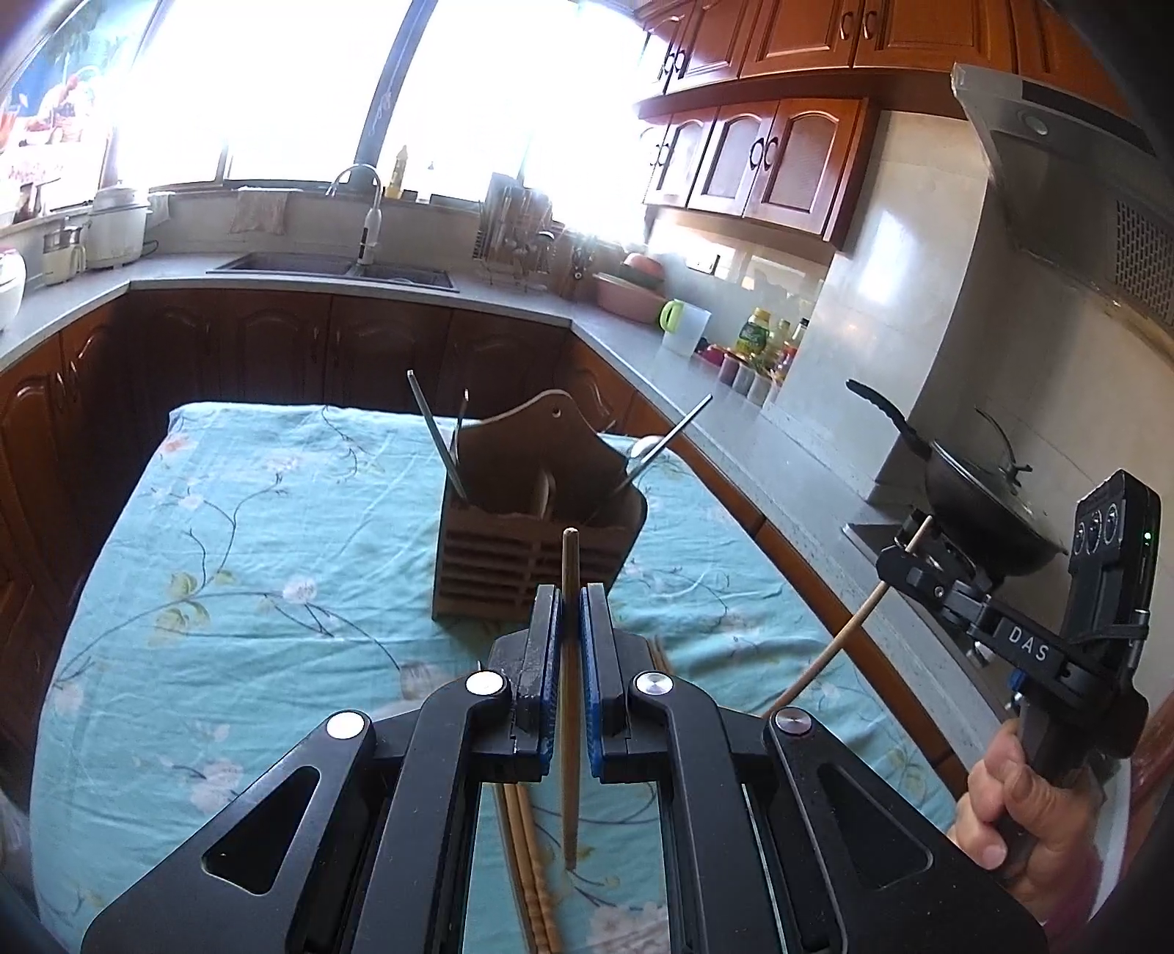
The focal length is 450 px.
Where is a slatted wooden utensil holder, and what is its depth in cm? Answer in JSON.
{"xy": [536, 468], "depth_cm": 34.8}
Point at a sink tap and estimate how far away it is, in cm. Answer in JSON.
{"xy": [373, 220], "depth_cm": 128.2}
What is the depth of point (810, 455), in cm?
88.1
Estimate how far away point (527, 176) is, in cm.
162.4
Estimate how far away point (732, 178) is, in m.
1.04
